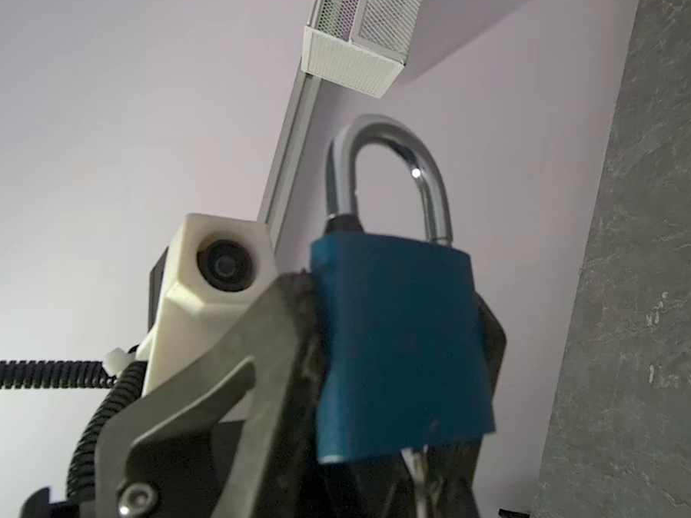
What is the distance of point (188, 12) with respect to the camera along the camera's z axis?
63.7 centimetres

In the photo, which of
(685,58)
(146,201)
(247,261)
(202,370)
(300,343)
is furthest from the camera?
(146,201)

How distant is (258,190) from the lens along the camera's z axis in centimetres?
64.4

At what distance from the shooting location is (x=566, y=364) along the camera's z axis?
1.966ft

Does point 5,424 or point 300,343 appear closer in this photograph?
point 300,343

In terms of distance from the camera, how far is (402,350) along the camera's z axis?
9.2 cm

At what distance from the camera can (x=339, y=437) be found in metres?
0.08

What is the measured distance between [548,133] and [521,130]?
3.8cm

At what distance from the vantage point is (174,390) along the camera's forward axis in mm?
119

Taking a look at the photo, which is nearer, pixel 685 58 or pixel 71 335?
pixel 685 58

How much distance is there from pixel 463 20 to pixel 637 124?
0.846ft

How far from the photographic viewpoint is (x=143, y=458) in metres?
0.13

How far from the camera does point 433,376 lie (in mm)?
93

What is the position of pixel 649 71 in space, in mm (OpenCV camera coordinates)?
(350, -203, 536)

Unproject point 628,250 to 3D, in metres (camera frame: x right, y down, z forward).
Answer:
(0.302, -0.008, 0.512)

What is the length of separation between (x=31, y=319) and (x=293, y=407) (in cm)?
65.2

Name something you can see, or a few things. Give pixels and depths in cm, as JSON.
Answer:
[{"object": "key", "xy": [423, 499], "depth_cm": 8.8}]

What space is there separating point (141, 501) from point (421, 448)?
0.219 feet
